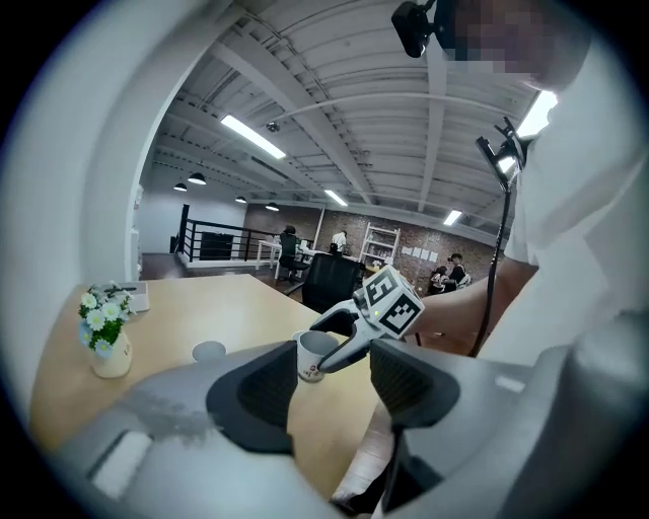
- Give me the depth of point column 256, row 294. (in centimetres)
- 75.8 centimeters
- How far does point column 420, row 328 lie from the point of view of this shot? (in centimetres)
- 24.0 centimeters
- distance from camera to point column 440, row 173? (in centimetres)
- 230.8 centimeters
